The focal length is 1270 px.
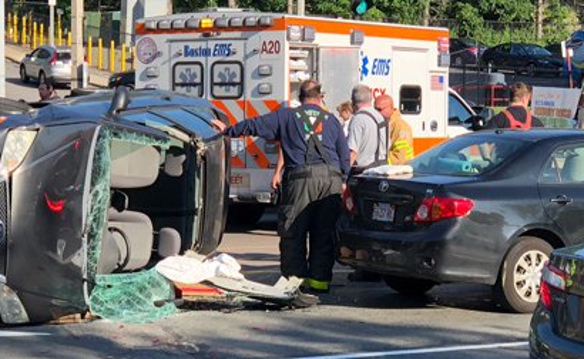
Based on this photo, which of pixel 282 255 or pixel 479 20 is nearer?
pixel 282 255

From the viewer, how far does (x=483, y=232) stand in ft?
33.9

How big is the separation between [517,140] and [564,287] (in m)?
4.40

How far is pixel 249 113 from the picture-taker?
16.2 metres

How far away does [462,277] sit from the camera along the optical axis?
33.7 feet

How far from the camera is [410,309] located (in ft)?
36.0

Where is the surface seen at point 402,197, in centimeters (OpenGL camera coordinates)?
(91, -15, -1048)

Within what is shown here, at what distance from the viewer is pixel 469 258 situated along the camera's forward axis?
10.3m

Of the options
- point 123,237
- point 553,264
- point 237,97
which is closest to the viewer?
point 553,264

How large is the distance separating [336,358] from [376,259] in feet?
5.82

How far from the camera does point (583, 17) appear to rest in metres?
69.9

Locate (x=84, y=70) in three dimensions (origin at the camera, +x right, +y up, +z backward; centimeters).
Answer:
(-345, 181, -2105)

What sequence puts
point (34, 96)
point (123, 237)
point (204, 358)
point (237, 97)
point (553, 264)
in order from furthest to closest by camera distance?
point (34, 96) > point (237, 97) > point (123, 237) > point (204, 358) > point (553, 264)

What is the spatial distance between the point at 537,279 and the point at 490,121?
15.2 ft

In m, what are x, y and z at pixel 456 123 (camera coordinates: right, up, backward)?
(2.64, 0.90, -20.30)

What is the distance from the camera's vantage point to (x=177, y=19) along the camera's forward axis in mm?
16737

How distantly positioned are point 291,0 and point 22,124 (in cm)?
4800

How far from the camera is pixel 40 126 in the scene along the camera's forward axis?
936 cm

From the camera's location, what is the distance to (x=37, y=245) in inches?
367

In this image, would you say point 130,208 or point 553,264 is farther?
point 130,208

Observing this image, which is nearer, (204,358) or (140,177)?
(204,358)

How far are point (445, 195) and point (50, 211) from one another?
124 inches

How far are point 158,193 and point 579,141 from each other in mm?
3701
